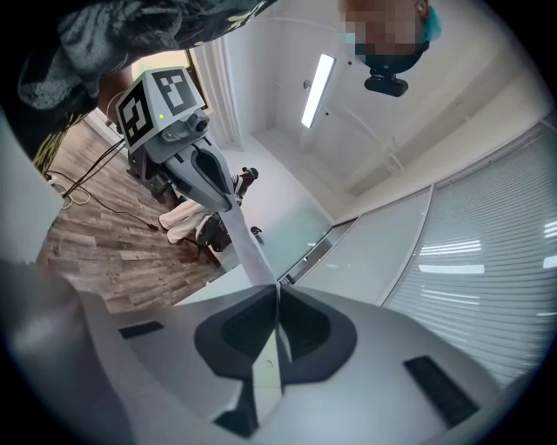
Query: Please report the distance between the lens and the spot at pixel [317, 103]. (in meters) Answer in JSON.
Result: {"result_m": 1.38}
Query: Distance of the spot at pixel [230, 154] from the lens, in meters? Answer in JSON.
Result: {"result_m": 2.71}
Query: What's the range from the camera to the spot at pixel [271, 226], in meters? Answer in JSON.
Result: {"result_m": 2.42}
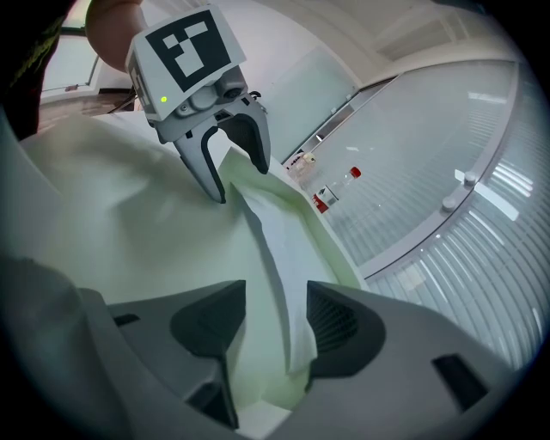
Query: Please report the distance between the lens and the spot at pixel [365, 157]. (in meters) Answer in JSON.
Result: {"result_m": 0.49}
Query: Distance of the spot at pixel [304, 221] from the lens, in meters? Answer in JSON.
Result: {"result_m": 0.31}
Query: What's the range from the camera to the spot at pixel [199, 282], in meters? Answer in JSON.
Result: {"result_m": 0.10}
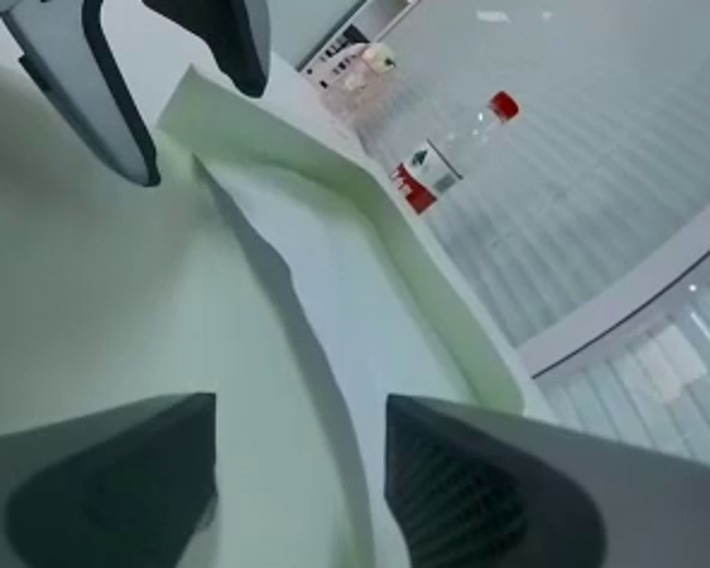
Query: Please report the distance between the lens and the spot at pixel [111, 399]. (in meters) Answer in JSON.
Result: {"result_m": 0.11}
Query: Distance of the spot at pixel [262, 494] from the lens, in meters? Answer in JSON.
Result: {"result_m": 0.14}
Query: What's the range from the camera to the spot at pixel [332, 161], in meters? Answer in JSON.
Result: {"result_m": 0.29}
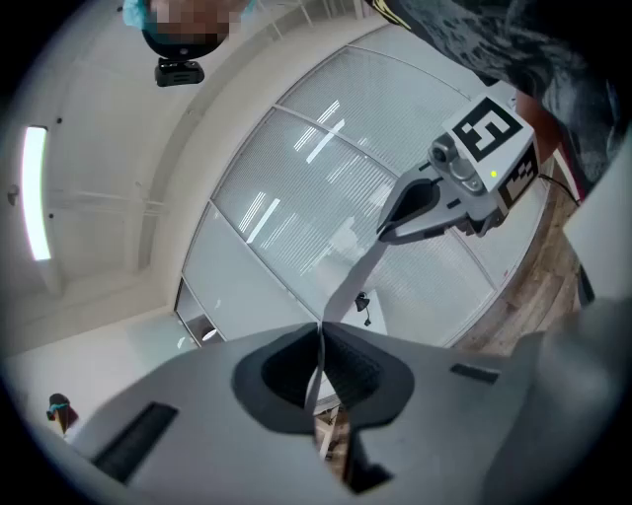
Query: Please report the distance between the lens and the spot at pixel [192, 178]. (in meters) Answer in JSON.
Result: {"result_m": 1.16}
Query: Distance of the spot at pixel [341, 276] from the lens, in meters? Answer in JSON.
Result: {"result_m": 0.95}
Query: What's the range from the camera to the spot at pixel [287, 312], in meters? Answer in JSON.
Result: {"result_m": 1.08}
